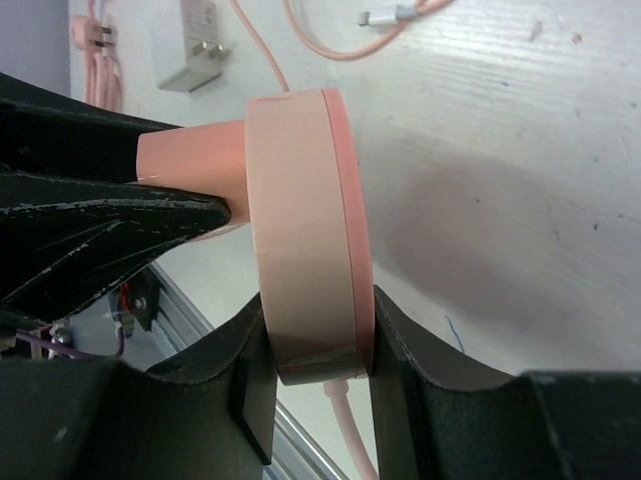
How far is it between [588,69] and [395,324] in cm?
11.8

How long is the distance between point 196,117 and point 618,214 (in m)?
0.30

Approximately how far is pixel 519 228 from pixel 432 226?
0.04 m

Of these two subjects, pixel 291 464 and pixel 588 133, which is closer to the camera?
pixel 588 133

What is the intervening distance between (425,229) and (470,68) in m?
0.07

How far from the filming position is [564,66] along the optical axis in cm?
14.3

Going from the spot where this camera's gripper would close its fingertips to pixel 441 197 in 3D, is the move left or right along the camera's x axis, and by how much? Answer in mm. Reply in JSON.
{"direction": "right", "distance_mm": 54}

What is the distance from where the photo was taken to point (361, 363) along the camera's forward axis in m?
0.11

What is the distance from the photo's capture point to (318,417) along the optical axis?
0.889 ft

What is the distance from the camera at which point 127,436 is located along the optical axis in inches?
1.58

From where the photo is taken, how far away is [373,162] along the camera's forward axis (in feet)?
0.69

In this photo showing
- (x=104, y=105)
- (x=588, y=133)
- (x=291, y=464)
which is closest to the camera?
(x=588, y=133)

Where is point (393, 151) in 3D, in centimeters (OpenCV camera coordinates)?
(3.3, -4.8, 20.0)

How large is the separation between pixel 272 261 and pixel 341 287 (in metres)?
0.02

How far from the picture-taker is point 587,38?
0.14 meters

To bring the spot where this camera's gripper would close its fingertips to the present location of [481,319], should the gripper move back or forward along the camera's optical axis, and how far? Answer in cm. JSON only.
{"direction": "forward", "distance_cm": 3.0}

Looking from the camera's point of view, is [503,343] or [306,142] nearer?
[306,142]

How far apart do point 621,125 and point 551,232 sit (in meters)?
0.04

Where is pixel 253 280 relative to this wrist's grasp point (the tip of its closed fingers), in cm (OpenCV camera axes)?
(-5.6, 0.8, 15.4)

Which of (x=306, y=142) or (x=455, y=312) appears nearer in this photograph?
(x=306, y=142)

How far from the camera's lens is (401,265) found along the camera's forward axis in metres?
0.21

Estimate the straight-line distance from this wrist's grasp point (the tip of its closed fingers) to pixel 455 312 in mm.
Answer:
74

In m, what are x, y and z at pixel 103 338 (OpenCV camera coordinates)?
(-0.345, 0.141, 0.598)

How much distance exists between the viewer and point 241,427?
78mm

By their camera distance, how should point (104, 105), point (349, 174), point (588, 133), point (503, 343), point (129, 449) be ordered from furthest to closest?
point (104, 105) → point (503, 343) → point (588, 133) → point (349, 174) → point (129, 449)

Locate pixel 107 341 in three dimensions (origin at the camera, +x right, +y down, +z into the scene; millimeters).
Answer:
(-331, 143, 585)

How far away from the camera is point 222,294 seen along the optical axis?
34.1 cm
